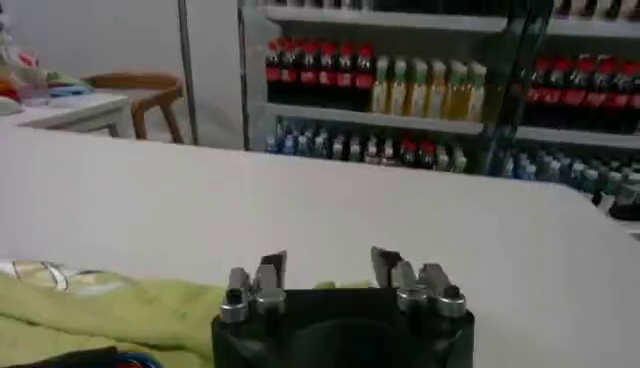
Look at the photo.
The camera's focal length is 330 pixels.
Input: closer one? the T-shirt at pixel (120, 311) / the spot at pixel (200, 53)
Output: The T-shirt at pixel (120, 311)
Input: closer one? the spot at pixel (575, 61) / the spot at pixel (75, 28)
Output: The spot at pixel (575, 61)
Input: closer one? the spot at pixel (481, 109) / the spot at pixel (506, 332)
Output: The spot at pixel (506, 332)
Input: How much distance separates the camera from the spot at pixel (605, 88)?
Output: 116 cm
Input: If you measured straight from the spot at pixel (575, 61) to the T-shirt at pixel (120, 311) with a ruler, what would you get?
Output: 156 cm
Input: Depth reading at the spot at pixel (564, 56)?
Output: 126 cm
